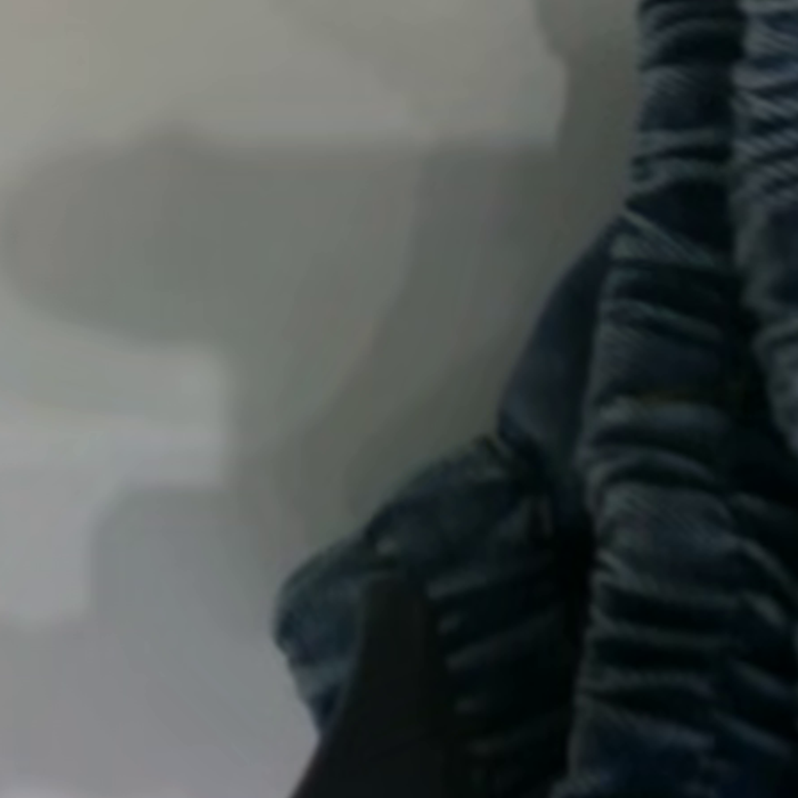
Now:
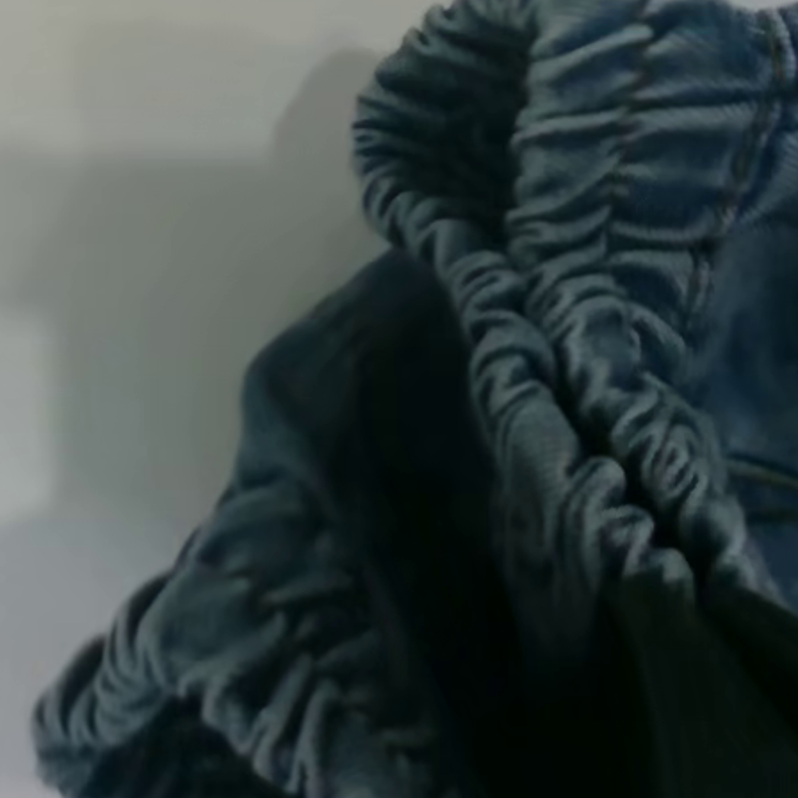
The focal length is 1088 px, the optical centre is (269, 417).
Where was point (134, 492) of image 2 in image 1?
[438, 207]
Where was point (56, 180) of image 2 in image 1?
out of view
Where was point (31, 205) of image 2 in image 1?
out of view
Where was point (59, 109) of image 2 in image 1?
out of view
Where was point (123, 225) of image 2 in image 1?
out of view
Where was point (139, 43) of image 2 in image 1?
out of view
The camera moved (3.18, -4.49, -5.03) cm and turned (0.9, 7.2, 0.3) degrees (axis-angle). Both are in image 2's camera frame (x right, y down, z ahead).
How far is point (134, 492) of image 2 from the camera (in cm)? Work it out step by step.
Same point in image 1: (438, 207)
Lens distortion: small
With the camera's turn undone = (438, 207) rotated by (-0.9, -7.2, -0.3) degrees = (299, 226)
Shift in y = 226 - 492 = -266 px
Pixels from centre = 226 - 417 = -191 px
Depth = (focal length * move down - pixels from centre * move ahead) / shift = (1088 * (-4.49) - (-191) * (-5.03)) / (-266) = (-4885.12 - 960.73) / (-266) = -5845.85 / (-266) = 22.0 cm
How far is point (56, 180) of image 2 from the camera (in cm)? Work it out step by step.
Same point in image 1: out of view, so can't triangulate
Estimated depth ≈ 21.5 cm
